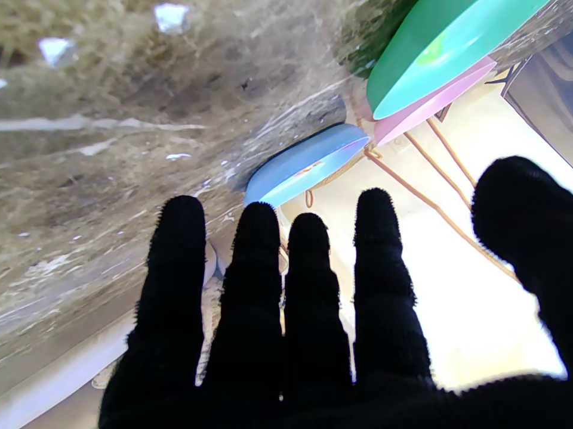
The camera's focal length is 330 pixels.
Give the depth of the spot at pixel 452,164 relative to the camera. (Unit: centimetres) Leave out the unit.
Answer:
70.0
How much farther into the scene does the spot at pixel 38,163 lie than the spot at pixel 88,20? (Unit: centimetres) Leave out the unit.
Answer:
3.8
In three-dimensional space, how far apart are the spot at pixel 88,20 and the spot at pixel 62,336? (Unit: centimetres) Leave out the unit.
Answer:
54.6
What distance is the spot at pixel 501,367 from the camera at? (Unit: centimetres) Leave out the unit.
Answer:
60.1
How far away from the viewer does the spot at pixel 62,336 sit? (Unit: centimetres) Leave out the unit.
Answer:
48.8
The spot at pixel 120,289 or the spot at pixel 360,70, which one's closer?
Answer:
spot at pixel 360,70
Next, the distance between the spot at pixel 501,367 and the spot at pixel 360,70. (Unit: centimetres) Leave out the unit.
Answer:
66.2
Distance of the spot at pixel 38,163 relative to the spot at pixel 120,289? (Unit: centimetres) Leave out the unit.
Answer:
39.3
